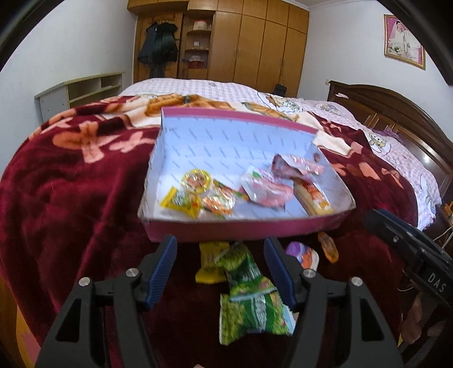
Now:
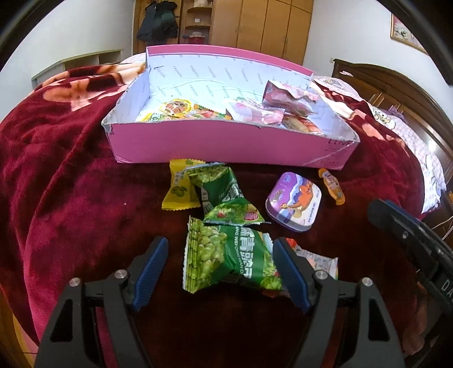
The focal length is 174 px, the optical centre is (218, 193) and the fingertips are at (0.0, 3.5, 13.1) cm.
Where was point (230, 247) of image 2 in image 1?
[248, 313]
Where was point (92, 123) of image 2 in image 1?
[116, 193]
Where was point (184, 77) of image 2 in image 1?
[199, 139]
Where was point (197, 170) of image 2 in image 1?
[222, 258]
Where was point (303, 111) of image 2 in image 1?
[308, 181]
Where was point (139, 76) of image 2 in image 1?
[156, 140]
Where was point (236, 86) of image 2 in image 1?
[247, 147]
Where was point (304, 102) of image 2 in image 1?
[311, 175]
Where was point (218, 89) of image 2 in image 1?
[230, 150]
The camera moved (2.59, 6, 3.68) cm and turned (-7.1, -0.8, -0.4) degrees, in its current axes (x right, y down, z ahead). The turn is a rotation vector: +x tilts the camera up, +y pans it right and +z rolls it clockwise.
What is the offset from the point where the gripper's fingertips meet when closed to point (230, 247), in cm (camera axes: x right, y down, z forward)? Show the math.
Match in image 1: (248, 313)
Lens distortion: too large to triangulate
Estimated depth ≈ 9.9 cm
Right of the camera = (x − centre x) × depth ÷ focal length = (230 − 218) × 9.9 ÷ 174 = 0.7 cm
Down from the camera = (y − centre y) × depth ÷ focal length = (247 − 193) × 9.9 ÷ 174 = 3.1 cm
From the fingertips = (right, down, depth) − fingertips = (0.7, 3.1, 9.9) − (0.0, 3.5, 13.1) = (0.7, -0.4, -3.2) cm
Between the fingers? maybe
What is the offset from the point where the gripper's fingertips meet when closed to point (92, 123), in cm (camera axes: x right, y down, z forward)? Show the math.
Match in image 1: (116, 193)
Lens distortion: too large to triangulate
Estimated depth ≈ 15.8 cm
Right of the camera ≈ -15.5 cm
Down from the camera ≈ -8.5 cm
From the fingertips = (right, down, depth) − fingertips = (-15.5, -8.5, 15.8) − (0.0, 3.5, 13.1) = (-15.5, -12.0, 2.7) cm
Between the fingers? no
